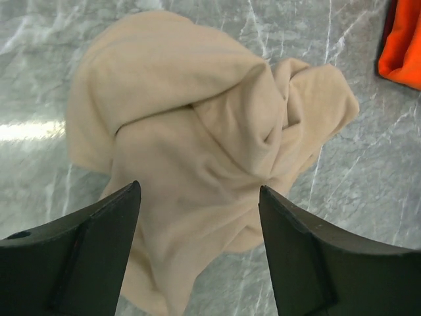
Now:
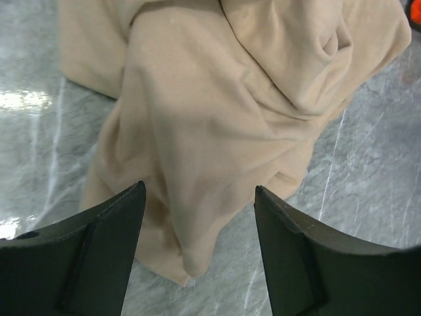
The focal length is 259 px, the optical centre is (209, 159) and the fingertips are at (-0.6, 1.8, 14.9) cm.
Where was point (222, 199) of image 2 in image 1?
[197, 250]
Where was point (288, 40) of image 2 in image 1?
[239, 131]
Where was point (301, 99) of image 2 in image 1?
[255, 172]
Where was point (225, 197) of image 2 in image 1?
[199, 248]
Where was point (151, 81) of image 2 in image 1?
[133, 168]
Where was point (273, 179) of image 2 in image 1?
[242, 231]
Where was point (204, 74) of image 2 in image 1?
[174, 161]
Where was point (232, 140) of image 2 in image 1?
[200, 206]
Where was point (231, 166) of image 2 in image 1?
[203, 225]
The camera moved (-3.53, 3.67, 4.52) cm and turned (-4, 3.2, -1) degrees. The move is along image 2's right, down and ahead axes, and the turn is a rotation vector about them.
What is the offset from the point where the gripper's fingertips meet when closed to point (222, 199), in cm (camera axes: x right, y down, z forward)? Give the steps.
In image 1: (197, 250)
Lens distortion: small
Corrected for the turn = (197, 250) rotated by (4, -3.2, 1) degrees = (181, 230)
Shift in x = 181 - 222 = -41 px
Pixels from centre = 181 - 209 = -28 px
Depth = (focal length * move right - pixels from centre * move ahead) / shift = (259 * (-3.53) - (-28) * 4.52) / (-41) = (-914.27 - (-126.56)) / (-41) = -787.71 / (-41) = 19.2 cm
Right of the camera = (x - centre x) * depth / focal length = (222 - 209) * 19.2 / 259 = 1.0 cm
Down from the camera = (y - centre y) * depth / focal length = (199 - 159) * 19.2 / 259 = 3.0 cm
From the fingertips = (right, down, depth) - fingertips = (1.0, 3.0, 19.2) - (-0.6, 1.8, 14.9) = (1.6, 1.2, 4.3) cm
If I closed now, would that point be between the fingertips? no
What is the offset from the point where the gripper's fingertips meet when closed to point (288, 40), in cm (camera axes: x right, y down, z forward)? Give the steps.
In image 1: (239, 131)
Lens distortion: small
Corrected for the turn = (239, 131) rotated by (4, -3.2, 1) degrees = (225, 113)
Shift in y = 113 - 40 = 73 px
Pixels from centre = 113 - 159 = -46 px
Depth = (focal length * move down - pixels from centre * move ahead) / shift = (259 * 3.67 - (-46) * 4.52) / 73 = (950.53 - (-207.92)) / 73 = 1158.45 / 73 = 15.9 cm
Right of the camera = (x - centre x) * depth / focal length = (288 - 209) * 15.9 / 259 = 4.8 cm
Down from the camera = (y - centre y) * depth / focal length = (40 - 159) * 15.9 / 259 = -7.3 cm
From the fingertips = (right, down, depth) - fingertips = (4.8, -7.3, 15.9) - (-0.6, 1.8, 14.9) = (5.4, -9.1, 1.0) cm
If I closed now, would that point be between the fingertips? no
